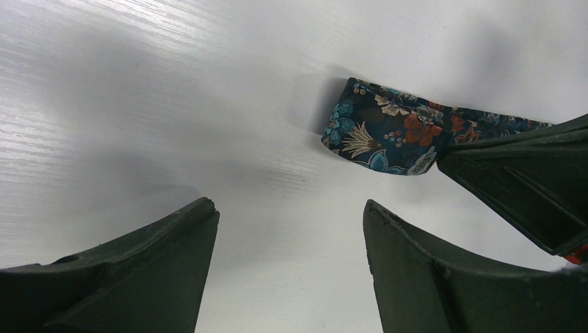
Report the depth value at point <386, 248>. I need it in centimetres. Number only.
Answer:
10.6
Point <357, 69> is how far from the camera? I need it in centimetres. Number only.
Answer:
19.2
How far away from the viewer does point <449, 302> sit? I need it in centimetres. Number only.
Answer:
6.1
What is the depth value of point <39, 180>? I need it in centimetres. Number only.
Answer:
12.8
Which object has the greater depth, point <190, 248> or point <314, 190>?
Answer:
point <314, 190>
